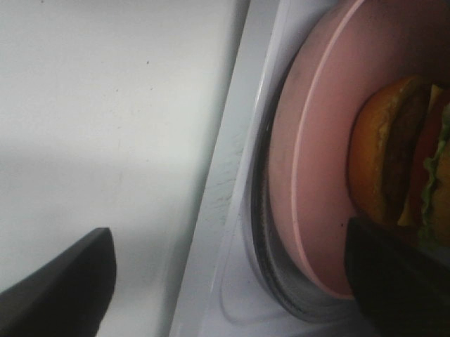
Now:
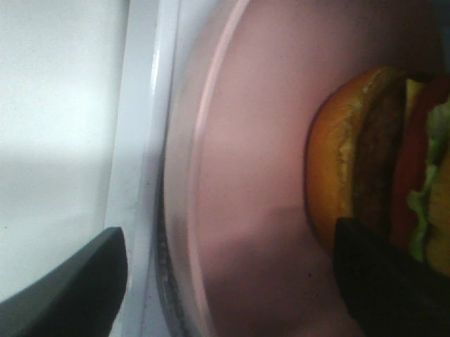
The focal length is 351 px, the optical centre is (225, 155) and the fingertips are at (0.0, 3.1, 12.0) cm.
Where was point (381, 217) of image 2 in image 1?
[403, 178]
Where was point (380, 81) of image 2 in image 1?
[412, 85]
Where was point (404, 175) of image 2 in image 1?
[423, 147]
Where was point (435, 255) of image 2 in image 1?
[437, 200]
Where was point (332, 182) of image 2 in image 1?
[371, 151]
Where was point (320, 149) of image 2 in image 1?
[365, 128]
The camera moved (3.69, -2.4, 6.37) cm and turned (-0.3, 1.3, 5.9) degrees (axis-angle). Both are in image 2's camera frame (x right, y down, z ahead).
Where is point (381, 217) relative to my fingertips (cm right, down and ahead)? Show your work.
Same point in image 1: (403, 178)
Lens distortion: small
With the camera's turn undone = (403, 178) rotated by (0.3, -1.3, -5.9) degrees = (394, 158)
Disparity in y = 158 - 217 = -59 px
Pixels from centre = 158 - 155 = 3 px
Depth = (focal length · move down - pixels from centre · move ahead) / disparity = (351 · (-2.4) - 3 · 6.37) / (-59) = (-842.4 - 19.11) / (-59) = -861.51 / (-59) = 14.6 cm
Right of the camera = (x - centre x) · depth / focal length = (381 - 225) · 14.6 / 351 = 6.5 cm
Down from the camera = (y - centre y) · depth / focal length = (217 - 155) · 14.6 / 351 = 2.6 cm
From the fingertips = (right, down, depth) - fingertips = (6.5, 2.6, 14.6) - (0.0, 3.1, 12.0) = (6.5, -0.5, 2.6) cm
Would closing now pinch that exact spot? no
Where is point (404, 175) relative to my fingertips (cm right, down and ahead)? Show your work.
Same point in image 1: (423, 147)
Lens distortion: small
With the camera's turn undone = (423, 147) rotated by (0.3, -1.3, -5.9) degrees = (411, 126)
Disparity in y = 126 - 175 = -49 px
Pixels from centre = 126 - 155 = -29 px
Depth = (focal length · move down - pixels from centre · move ahead) / disparity = (351 · (-2.4) - (-29) · 6.37) / (-49) = (-842.4 - (-184.73)) / (-49) = -657.67 / (-49) = 13.4 cm
Right of the camera = (x - centre x) · depth / focal length = (404 - 225) · 13.4 / 351 = 6.8 cm
Down from the camera = (y - centre y) · depth / focal length = (175 - 155) · 13.4 / 351 = 0.8 cm
From the fingertips = (right, down, depth) - fingertips = (6.8, 0.8, 13.4) - (0.0, 3.1, 12.0) = (6.8, -2.3, 1.4) cm
Would closing now pinch that exact spot? no
